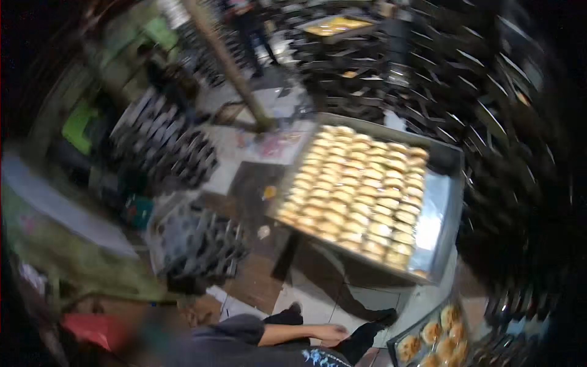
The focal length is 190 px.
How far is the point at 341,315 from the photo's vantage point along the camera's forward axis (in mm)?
975

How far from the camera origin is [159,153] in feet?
4.318

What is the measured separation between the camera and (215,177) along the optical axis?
1.834m

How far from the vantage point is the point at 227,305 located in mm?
1192

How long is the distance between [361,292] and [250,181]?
1288 mm

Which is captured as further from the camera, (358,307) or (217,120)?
(217,120)

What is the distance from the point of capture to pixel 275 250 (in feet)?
4.333

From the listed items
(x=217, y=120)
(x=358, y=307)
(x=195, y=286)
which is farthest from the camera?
(x=217, y=120)

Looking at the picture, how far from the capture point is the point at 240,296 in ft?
3.973

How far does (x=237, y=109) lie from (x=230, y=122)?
20.7cm

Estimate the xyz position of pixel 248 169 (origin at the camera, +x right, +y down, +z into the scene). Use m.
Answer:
(-0.425, -0.158, 1.801)

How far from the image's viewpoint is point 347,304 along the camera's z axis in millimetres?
1021

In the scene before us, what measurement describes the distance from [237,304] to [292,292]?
44.6cm

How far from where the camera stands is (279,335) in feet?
1.184

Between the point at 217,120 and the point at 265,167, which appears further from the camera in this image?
the point at 217,120

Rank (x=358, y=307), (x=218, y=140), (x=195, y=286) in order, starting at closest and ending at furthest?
(x=358, y=307) → (x=195, y=286) → (x=218, y=140)

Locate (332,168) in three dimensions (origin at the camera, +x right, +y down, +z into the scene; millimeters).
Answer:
(161, -71, 771)

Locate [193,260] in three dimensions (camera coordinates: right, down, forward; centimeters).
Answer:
(-60.6, 45.2, 97.8)

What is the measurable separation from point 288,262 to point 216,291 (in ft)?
2.153

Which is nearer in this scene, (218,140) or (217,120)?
(218,140)

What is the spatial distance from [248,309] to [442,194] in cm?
136.2

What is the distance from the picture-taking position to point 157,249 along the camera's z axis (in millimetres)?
976

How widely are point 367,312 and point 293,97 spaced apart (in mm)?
2273
